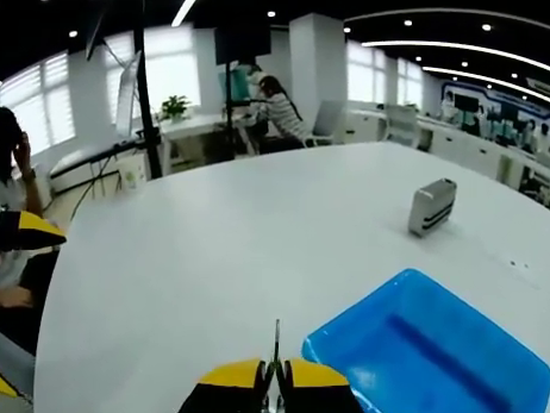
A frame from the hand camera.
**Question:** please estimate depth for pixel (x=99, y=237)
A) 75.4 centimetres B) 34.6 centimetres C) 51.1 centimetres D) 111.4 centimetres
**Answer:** B)

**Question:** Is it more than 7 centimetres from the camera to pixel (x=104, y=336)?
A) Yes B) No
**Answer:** A)

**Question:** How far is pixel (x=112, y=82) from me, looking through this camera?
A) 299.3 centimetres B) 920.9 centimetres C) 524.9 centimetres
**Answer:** A)

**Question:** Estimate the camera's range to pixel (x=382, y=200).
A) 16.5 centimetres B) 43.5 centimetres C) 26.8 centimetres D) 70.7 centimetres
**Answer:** B)

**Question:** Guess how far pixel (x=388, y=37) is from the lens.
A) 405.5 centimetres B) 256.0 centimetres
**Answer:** A)

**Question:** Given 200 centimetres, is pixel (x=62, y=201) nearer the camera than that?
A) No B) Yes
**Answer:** A)

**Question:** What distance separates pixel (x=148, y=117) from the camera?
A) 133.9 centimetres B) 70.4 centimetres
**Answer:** B)

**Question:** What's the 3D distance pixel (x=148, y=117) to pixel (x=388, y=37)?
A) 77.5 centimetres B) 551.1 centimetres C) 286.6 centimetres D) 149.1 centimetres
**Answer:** B)

